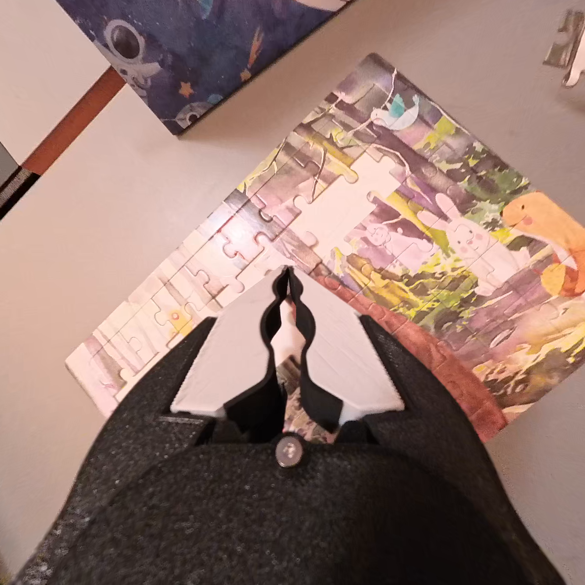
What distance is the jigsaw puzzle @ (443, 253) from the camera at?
The jigsaw puzzle @ (443, 253) sits about 14.6 cm away.
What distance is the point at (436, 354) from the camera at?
The point at (436, 354) sits about 14.5 cm away.
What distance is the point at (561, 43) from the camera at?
The point at (561, 43) sits about 14.1 cm away.
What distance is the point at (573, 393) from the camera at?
The point at (573, 393) sits about 13.4 cm away.
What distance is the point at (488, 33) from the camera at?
The point at (488, 33) sits about 14.7 cm away.
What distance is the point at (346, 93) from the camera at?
The point at (346, 93) sits about 15.8 cm away.
